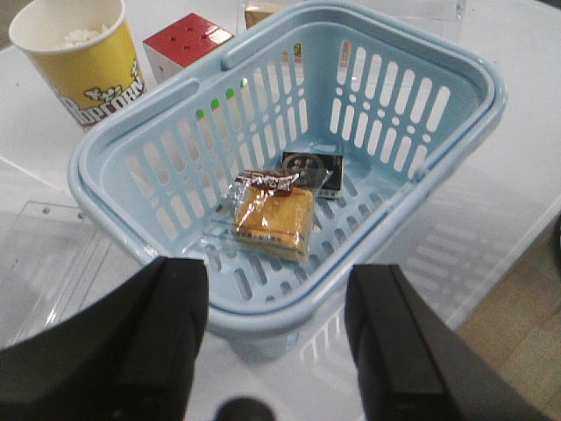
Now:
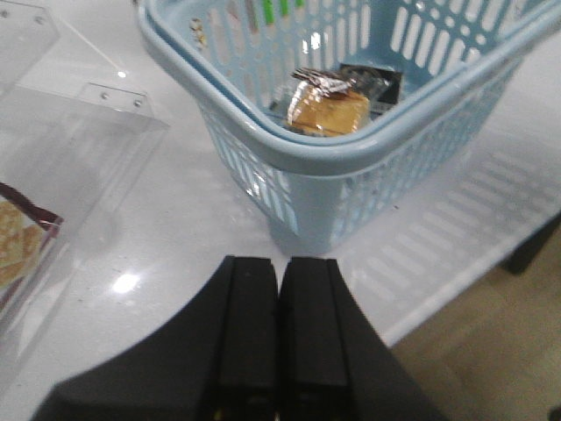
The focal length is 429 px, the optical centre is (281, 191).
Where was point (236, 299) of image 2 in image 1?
on the gripper
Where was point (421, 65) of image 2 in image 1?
[359, 146]
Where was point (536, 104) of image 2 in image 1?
[469, 171]
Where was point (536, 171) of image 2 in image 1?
[476, 242]
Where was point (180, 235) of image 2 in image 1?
hidden
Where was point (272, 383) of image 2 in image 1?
on the gripper
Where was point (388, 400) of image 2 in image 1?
on the gripper
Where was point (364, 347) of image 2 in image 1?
on the gripper
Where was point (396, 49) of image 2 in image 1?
[335, 131]
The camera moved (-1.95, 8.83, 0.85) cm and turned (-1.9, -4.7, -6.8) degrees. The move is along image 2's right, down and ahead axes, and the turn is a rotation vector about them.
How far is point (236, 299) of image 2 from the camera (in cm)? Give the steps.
In image 1: it moves with the camera, so can't triangulate
Depth ≈ 9.4 cm
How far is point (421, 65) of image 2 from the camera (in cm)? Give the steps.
In image 1: (359, 146)
Lens distortion: small
With the camera's turn undone = (359, 146) rotated by (1.9, 4.7, 6.8) degrees = (402, 142)
Shift in y = 142 − 65 = 77 px
Pixels from centre = 142 − 191 = -49 px
Depth = (focal length × move down − pixels from centre × move ahead) ÷ shift = (429 × 8.83 − (-49) × 0.85) ÷ 77 = (3788.07 − (-41.65)) ÷ 77 = 3829.72 ÷ 77 = 49.7 cm
